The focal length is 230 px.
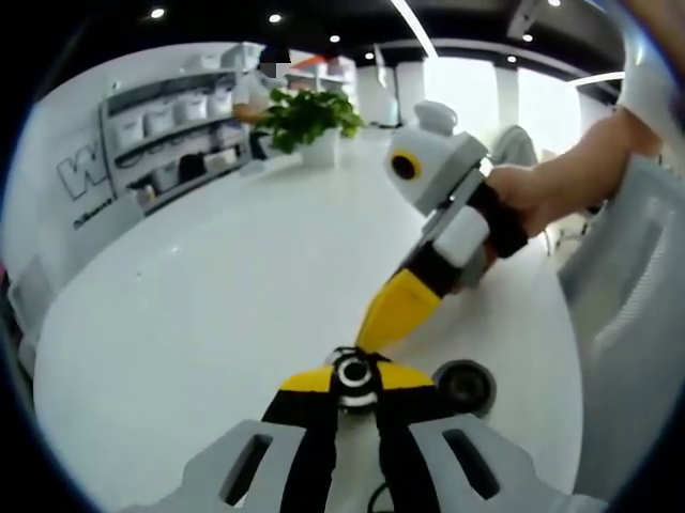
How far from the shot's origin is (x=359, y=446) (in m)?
0.096

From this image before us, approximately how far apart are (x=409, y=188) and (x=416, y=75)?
569.9 cm

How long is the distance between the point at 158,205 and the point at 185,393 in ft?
7.672

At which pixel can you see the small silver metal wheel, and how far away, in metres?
(353, 374), 0.115 metres

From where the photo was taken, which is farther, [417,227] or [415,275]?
[417,227]

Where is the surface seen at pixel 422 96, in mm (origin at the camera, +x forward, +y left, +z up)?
(3955, -1639, 3747)

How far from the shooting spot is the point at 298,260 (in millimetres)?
258

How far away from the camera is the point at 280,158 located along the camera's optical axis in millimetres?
1114

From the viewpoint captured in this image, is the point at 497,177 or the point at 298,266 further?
the point at 298,266

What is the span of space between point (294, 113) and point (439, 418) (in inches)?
29.66

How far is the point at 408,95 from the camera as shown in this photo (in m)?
4.088

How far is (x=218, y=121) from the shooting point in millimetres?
1733

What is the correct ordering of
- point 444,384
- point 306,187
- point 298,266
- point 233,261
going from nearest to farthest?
point 444,384 < point 298,266 < point 233,261 < point 306,187

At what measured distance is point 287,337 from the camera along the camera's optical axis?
16.8cm

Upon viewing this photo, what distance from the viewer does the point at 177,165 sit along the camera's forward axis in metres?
1.517

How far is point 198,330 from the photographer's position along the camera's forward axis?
17.5 centimetres

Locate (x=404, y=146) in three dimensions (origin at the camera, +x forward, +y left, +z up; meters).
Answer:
(0.157, -0.042, 0.090)

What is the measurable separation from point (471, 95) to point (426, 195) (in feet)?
18.016
